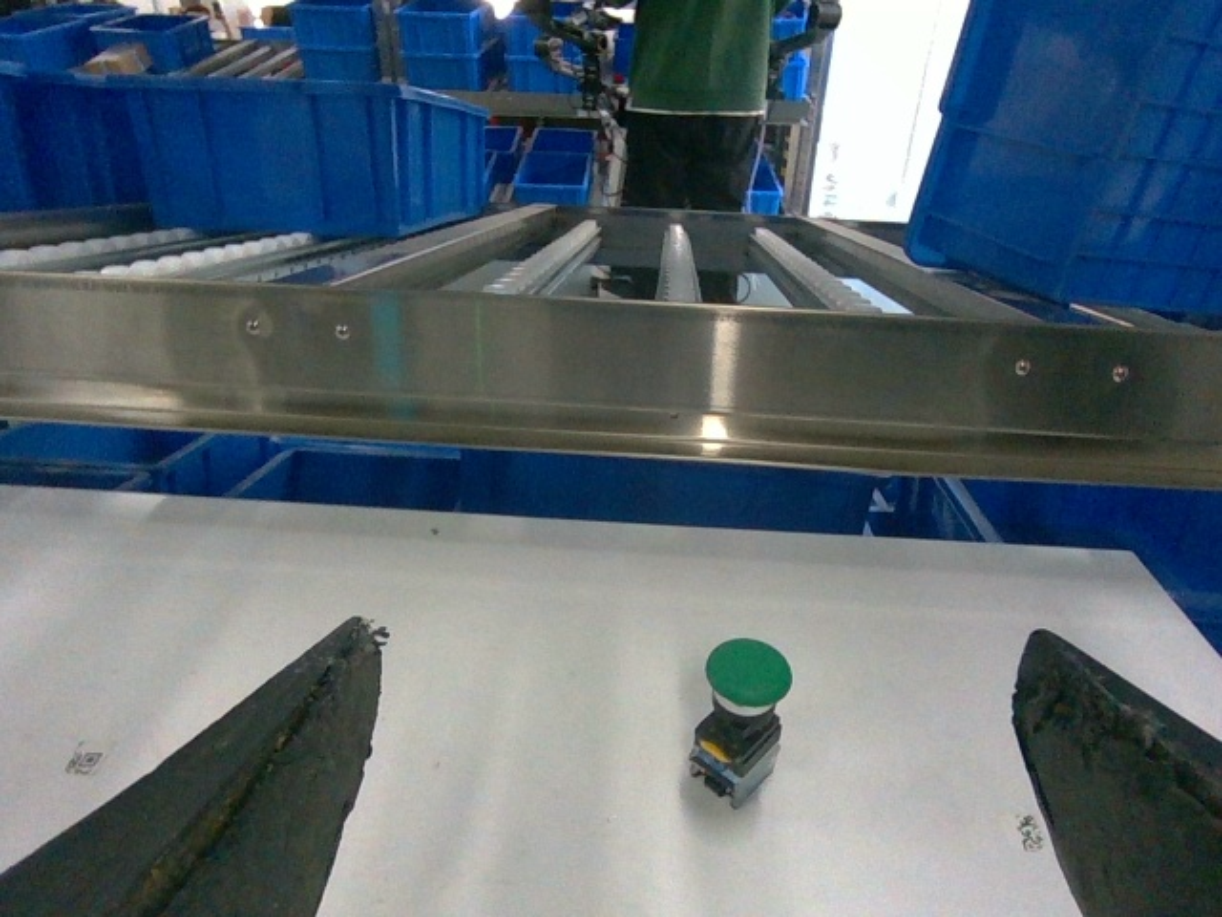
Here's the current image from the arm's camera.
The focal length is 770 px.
[request] What would you say the width of the green button at [741, 721] is?
[reply] 0.036 meters.
[request] Could you work out the distance between the white worktop at [573, 650] and the green button at [741, 721]?
[reply] 0.141 meters.
[request] The white worktop at [573, 650] and the green button at [741, 721]: which of them is farther from the lens?
[reply] The white worktop.
[request] Could you tell me how long the green button at [741, 721] is in the real world?
[reply] 0.074 meters.
